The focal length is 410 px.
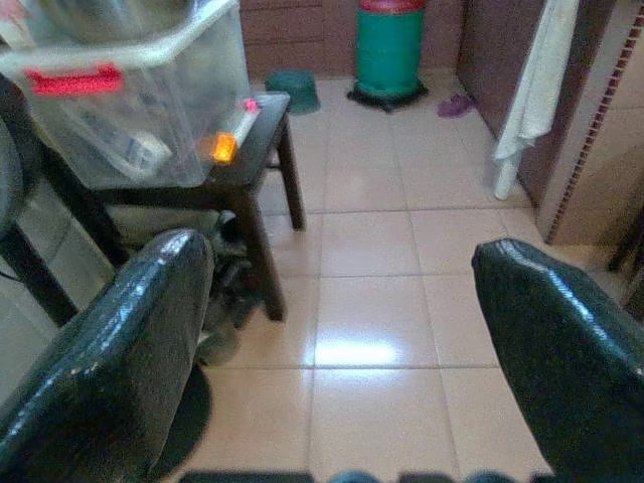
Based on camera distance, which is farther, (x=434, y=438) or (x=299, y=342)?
(x=299, y=342)

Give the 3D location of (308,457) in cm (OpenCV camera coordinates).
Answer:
(-2.8, 42.7, 77.6)

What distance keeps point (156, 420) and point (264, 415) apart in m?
0.844

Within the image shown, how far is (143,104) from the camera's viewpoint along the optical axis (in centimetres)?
61.2

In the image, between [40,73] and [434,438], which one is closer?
[40,73]

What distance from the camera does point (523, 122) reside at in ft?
3.470

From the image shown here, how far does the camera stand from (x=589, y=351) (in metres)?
0.062

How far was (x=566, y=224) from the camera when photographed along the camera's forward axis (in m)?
1.038

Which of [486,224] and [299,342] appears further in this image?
[486,224]

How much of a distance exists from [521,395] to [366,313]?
91.8cm

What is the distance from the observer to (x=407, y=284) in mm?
1033

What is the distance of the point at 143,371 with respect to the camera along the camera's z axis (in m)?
0.064

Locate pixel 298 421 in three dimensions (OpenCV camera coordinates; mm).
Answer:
(-50, 379, 824)

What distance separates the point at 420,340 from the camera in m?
0.920

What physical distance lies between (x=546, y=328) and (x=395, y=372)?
2.815 feet

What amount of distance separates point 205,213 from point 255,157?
284 mm

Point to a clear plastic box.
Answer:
(141, 100)

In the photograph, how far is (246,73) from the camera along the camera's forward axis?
93.2cm
